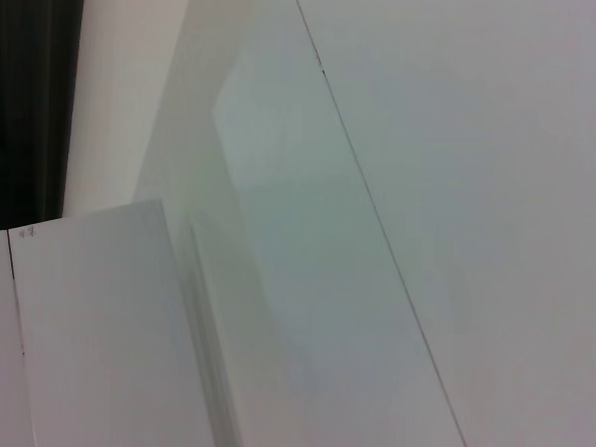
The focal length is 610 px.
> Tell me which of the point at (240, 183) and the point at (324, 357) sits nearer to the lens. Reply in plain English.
The point at (324, 357) is closer to the camera.
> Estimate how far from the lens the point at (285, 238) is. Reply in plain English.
Looks like 93.1 centimeters.
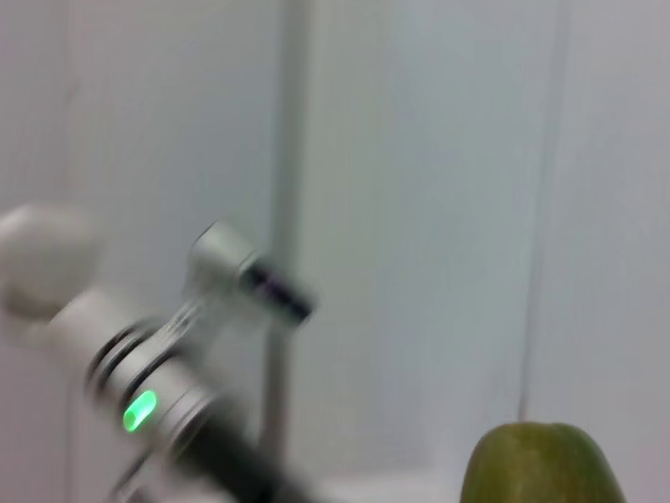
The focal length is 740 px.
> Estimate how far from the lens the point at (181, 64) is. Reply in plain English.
Looks like 136.1 centimeters.
